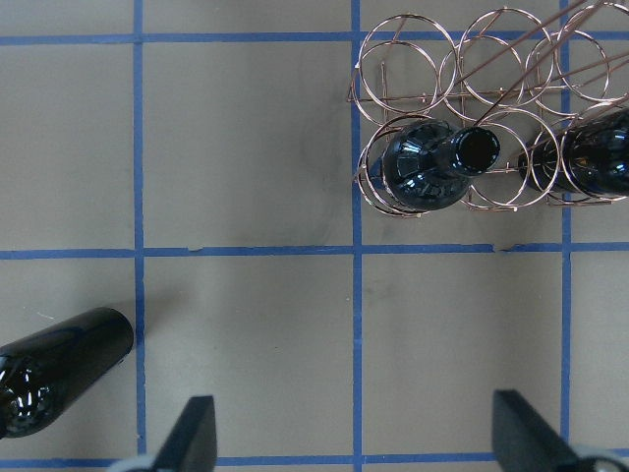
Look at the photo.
In this image, the depth of the surface at column 125, row 42 is roughly 0.504 m.
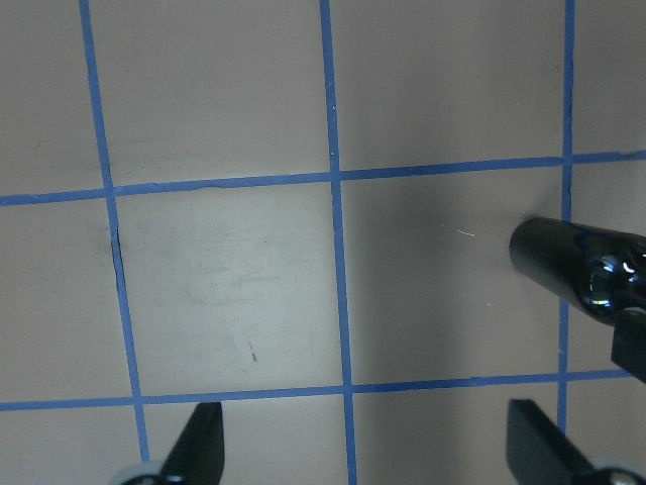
In this image, the depth of the surface at column 158, row 385 is roughly 0.531 m.
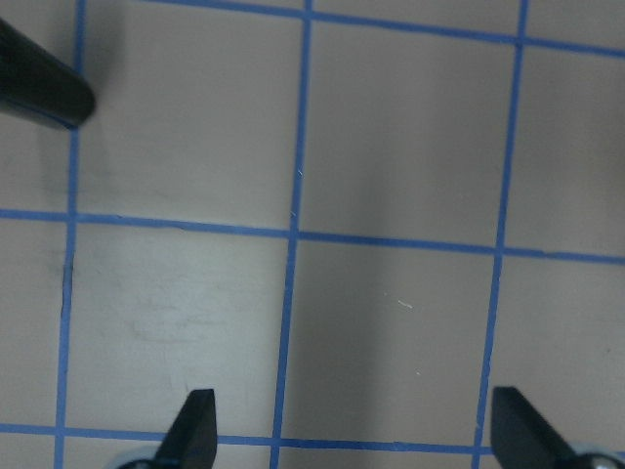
In this image, the depth of the surface at column 55, row 266 is roughly 0.492 m.
